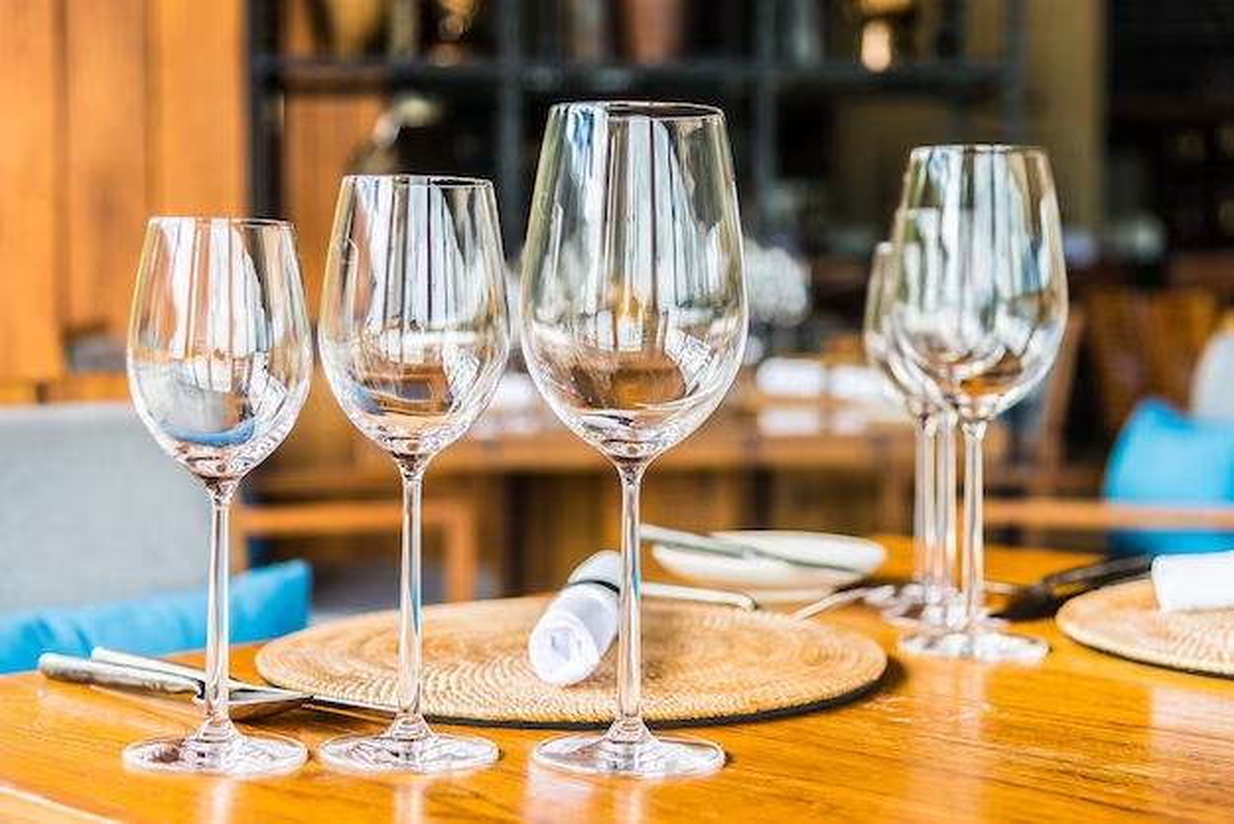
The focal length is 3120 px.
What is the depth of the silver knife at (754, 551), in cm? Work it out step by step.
Edges: (639, 531), (864, 576)
Physical span across the view ≈ 11.7 cm
Span in the image = √((864 − 639)² + (576 − 531)²) = 229 px
Depth = focal length × physical span / span in the image = 3120 × 11.7 / 229 = 159.4 cm
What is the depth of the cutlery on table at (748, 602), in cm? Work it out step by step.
Edges: (642, 596), (894, 597)
Physical span across the view ≈ 12.2 cm
Span in the image = √((894 − 642)² + (597 − 596)²) = 252 px
Depth = focal length × physical span / span in the image = 3120 × 12.2 / 252 = 151.0 cm
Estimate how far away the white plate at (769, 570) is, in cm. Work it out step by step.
Edges: (651, 552), (885, 561)
Physical span across the view ≈ 11.9 cm
Span in the image = √((885 − 651)² + (561 − 552)²) = 234 px
Depth = focal length × physical span / span in the image = 3120 × 11.9 / 234 = 158.7 cm
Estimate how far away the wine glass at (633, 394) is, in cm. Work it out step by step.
Edges: (633, 101), (633, 775)
Physical span across the view ≈ 24.2 cm
Span in the image = 775 − 101 = 674 px
Depth = focal length × physical span / span in the image = 3120 × 24.2 / 674 = 112.0 cm
